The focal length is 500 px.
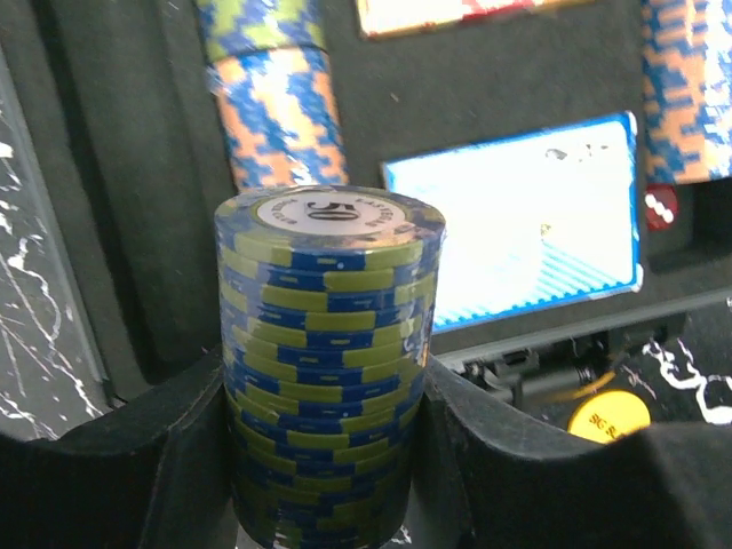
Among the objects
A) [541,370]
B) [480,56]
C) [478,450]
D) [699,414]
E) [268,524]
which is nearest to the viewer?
[478,450]

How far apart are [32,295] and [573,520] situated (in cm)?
24.1

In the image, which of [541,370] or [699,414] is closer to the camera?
[541,370]

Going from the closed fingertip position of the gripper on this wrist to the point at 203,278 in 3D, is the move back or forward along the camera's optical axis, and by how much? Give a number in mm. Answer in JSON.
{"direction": "forward", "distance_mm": 48}

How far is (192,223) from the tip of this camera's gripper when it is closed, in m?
0.080

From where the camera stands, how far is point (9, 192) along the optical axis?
0.670 ft

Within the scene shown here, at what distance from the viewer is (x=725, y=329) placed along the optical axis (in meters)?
0.290

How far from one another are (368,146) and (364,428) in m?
0.118

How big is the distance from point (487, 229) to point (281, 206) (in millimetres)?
112

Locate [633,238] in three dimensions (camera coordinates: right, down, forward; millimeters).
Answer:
(100, -13, 192)

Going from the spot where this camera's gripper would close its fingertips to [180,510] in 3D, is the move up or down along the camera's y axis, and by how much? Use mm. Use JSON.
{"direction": "down", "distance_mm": 18}

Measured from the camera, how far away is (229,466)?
0.357 feet

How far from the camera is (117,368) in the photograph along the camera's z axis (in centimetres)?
17.9

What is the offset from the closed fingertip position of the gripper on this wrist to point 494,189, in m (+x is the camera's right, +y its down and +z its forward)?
(0.059, -0.049, 0.030)

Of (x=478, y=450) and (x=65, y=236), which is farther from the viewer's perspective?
(x=65, y=236)

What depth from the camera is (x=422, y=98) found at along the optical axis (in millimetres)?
176

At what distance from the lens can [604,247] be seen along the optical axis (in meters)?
0.191

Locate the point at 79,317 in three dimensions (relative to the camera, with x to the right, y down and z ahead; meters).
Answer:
(-0.104, 0.016, 0.171)

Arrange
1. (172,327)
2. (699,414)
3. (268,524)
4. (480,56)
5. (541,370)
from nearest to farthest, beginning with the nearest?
(268,524), (480,56), (172,327), (541,370), (699,414)

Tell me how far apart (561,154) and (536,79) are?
1.14 inches

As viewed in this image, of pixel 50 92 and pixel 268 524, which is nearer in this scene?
pixel 268 524

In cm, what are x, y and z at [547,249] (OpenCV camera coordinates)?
(6.7, -0.9, 18.8)

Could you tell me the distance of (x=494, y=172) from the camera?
17.7 cm

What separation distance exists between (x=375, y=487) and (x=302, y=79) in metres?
0.120

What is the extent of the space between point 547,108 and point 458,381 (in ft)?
0.416

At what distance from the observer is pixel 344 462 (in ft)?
0.274

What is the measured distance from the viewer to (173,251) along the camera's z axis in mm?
193
